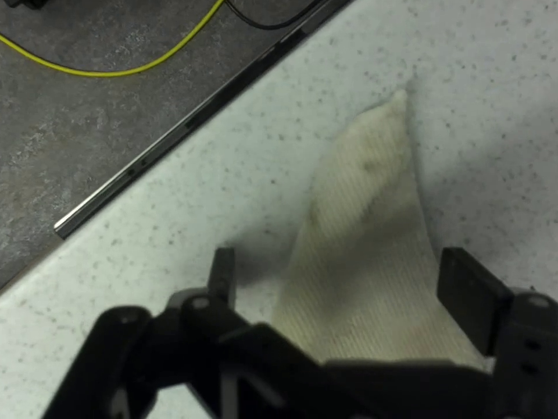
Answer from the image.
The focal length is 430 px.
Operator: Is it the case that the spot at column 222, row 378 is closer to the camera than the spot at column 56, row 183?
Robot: yes
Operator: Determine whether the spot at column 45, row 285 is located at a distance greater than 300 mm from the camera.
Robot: no
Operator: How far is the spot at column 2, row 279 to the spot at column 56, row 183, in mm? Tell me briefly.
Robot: Roughly 299 mm.
